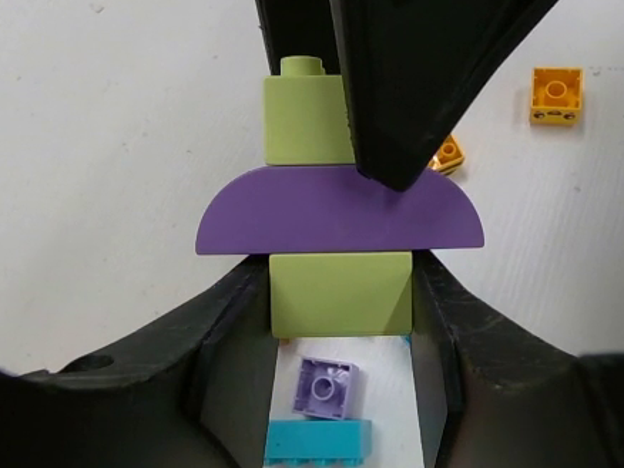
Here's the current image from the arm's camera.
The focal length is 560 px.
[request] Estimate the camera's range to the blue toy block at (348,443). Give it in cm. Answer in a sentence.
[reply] It's roughly 29.5 cm from the lens.
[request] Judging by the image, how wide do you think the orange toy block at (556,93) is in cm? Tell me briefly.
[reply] About 3.2 cm, judging by the image.
